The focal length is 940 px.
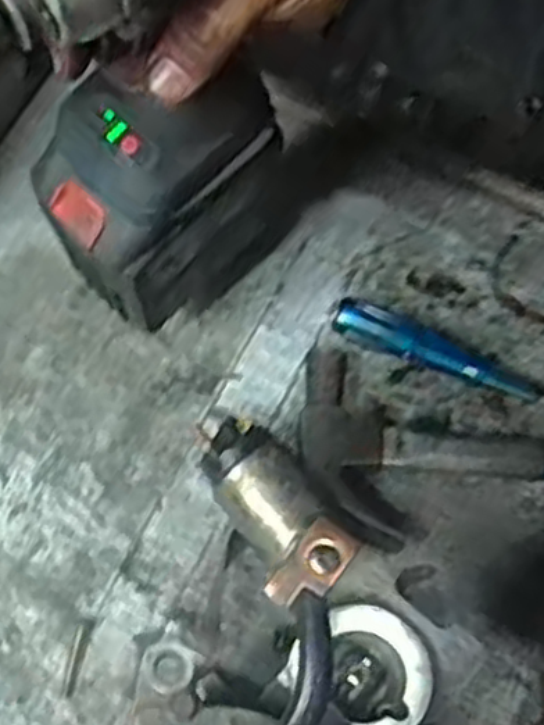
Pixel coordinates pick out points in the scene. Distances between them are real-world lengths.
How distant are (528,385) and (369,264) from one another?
0.139m

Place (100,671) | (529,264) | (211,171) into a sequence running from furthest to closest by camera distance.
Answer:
(529,264) → (100,671) → (211,171)

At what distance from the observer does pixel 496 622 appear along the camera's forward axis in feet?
1.887

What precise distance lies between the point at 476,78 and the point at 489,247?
0.997ft

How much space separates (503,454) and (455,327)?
10.1 cm

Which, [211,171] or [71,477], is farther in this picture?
[71,477]

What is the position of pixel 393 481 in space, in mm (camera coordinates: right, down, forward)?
(77, 76, 603)

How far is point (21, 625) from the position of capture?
551mm

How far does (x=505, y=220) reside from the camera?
70.8 centimetres

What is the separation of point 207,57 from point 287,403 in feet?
1.027

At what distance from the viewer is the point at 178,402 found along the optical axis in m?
0.626

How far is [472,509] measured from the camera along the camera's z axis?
603mm

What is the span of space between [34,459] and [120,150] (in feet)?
0.814

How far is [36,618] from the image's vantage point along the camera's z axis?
55.3cm

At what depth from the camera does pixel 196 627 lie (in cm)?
55.2

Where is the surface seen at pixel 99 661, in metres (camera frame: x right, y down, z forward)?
(-0.104, 0.180, 0.545)

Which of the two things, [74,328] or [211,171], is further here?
[74,328]

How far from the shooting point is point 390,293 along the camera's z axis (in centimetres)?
67.1

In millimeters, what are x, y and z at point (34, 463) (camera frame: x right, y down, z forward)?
(-154, 65, 596)

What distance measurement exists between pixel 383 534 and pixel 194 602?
12.3cm

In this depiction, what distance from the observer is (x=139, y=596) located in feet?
1.854

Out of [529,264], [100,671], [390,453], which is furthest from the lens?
[529,264]
